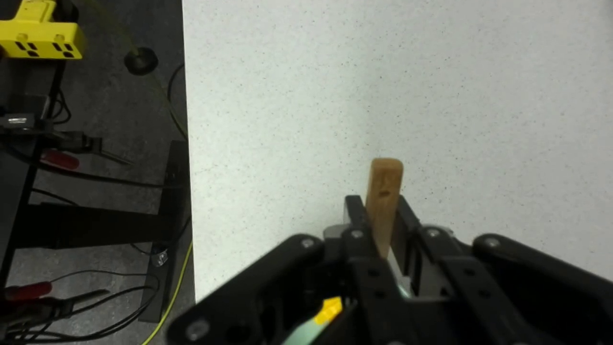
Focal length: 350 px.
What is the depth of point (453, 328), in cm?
8.6
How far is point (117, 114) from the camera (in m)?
1.282
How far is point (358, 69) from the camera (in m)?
0.458
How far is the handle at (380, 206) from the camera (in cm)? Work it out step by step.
Physical size ~ 1.3 cm
Opposite edges: (365, 204), (396, 209)
Apparent size = sqrt((396 - 365)**2 + (209 - 204)**2) = 31 px
Distance = focal length * physical size / apparent size = 350 * 1.3 / 31 = 14.7 cm
